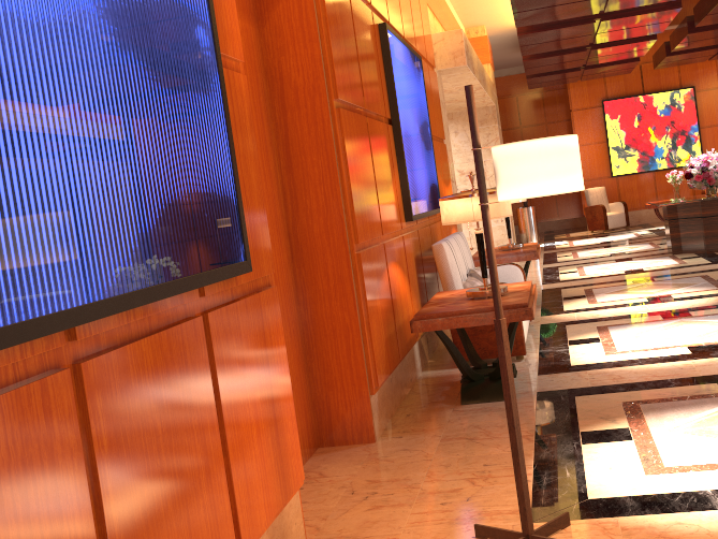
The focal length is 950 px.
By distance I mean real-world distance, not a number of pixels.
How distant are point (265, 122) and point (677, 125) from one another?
17645 mm

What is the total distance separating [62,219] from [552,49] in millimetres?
13695

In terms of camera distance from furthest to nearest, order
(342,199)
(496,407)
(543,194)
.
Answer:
(496,407), (342,199), (543,194)

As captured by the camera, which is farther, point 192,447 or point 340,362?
point 340,362

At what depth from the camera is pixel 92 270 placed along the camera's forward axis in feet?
6.88

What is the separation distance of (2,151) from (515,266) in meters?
7.09

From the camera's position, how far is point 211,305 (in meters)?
2.98

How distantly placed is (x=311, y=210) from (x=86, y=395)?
3.15 metres

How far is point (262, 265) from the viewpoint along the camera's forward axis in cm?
347

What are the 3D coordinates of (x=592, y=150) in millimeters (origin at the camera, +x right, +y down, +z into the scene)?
(5262, -2668, 21307)

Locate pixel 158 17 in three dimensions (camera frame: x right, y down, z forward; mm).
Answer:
(-559, -701, 2641)

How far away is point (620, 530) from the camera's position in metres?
3.46

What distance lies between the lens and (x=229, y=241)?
118 inches

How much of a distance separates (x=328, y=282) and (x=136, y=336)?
2790mm

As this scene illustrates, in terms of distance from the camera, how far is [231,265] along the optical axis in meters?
2.96

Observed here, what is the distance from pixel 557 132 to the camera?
23546 millimetres

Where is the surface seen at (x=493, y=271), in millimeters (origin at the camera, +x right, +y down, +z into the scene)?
(471, 5, 3336)

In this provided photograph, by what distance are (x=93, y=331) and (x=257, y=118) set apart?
2891mm

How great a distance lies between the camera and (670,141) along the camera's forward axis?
20906mm

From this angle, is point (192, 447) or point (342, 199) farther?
point (342, 199)

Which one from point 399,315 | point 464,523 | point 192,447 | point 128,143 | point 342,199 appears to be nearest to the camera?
point 128,143

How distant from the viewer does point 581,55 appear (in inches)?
628

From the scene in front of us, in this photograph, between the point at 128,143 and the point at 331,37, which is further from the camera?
the point at 331,37
